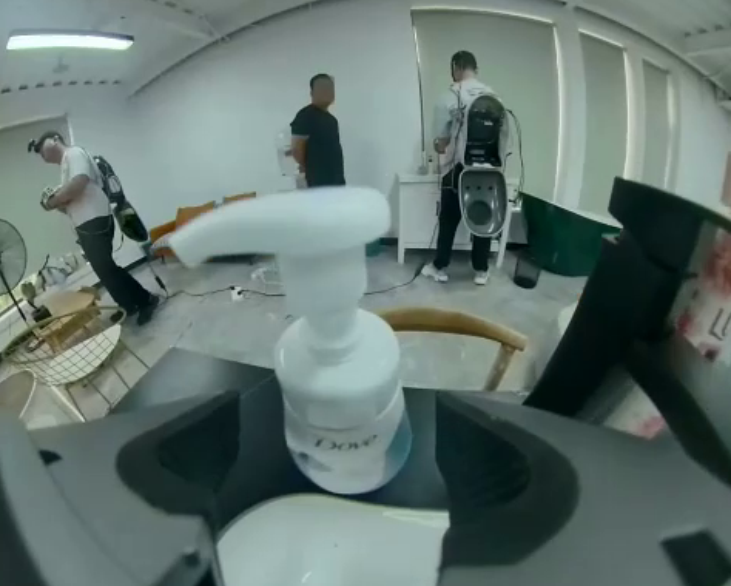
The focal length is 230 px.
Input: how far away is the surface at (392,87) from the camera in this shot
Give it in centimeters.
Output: About 176 centimeters.
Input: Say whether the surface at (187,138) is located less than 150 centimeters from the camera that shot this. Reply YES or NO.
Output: NO.
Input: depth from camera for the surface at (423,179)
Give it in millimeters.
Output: About 1722 millimeters.
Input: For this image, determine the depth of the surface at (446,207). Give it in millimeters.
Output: About 1545 millimeters.
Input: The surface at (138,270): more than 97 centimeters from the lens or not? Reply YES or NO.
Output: YES.
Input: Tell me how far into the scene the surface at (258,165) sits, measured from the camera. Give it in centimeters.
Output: About 224 centimeters.
